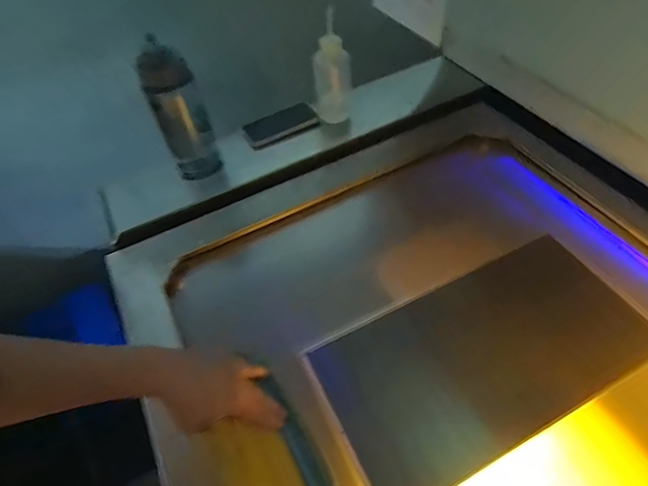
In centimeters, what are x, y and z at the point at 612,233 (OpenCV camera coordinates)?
(63.9, -2.1, 89.9)

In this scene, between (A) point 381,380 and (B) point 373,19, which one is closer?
(A) point 381,380

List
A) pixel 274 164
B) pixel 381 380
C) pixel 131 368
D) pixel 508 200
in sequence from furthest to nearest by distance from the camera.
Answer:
1. pixel 508 200
2. pixel 274 164
3. pixel 381 380
4. pixel 131 368

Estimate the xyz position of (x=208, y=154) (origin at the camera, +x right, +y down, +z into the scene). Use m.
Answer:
(-0.234, -0.179, 0.821)

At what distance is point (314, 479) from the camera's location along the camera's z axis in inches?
19.01

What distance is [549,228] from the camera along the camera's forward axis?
3.082 feet

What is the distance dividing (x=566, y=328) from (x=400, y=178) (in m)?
0.442

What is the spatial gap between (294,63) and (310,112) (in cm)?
31.5

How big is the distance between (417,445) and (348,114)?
657 millimetres

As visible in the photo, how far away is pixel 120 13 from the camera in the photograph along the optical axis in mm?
642

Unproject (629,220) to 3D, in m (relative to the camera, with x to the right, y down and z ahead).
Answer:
(0.654, -0.049, 0.867)

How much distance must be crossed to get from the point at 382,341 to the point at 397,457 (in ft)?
0.612

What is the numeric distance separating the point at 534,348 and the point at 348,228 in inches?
18.46

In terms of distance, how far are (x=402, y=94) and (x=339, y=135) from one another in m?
0.177

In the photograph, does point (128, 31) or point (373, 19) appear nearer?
point (128, 31)

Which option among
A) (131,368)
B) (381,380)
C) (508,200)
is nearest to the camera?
(131,368)

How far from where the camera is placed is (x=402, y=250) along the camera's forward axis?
3.281 ft

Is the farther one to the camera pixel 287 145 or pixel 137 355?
pixel 287 145

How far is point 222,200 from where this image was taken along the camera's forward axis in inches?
30.32

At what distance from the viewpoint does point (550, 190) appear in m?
0.915

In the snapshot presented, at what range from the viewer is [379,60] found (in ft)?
3.165

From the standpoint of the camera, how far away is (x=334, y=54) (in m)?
0.787

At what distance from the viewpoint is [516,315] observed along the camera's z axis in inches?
26.35
